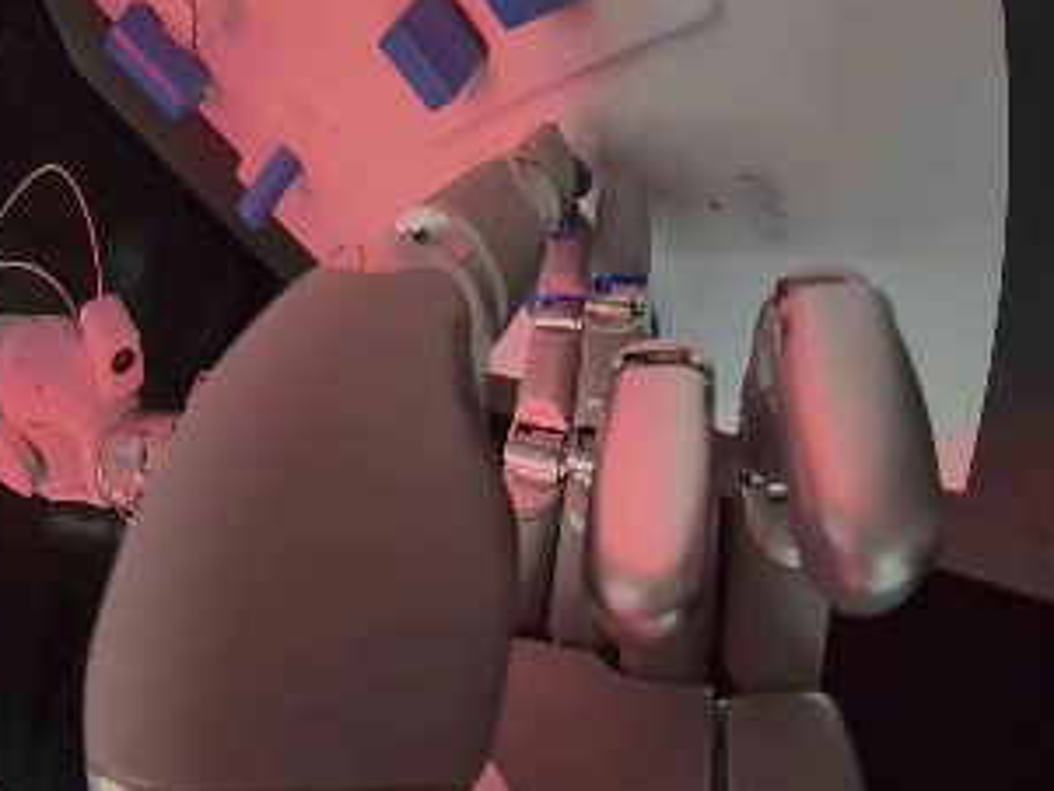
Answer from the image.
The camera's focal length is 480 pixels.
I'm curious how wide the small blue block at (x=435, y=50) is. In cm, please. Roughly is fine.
Probably around 2 cm.

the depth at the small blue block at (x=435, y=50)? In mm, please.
It's 106 mm away.

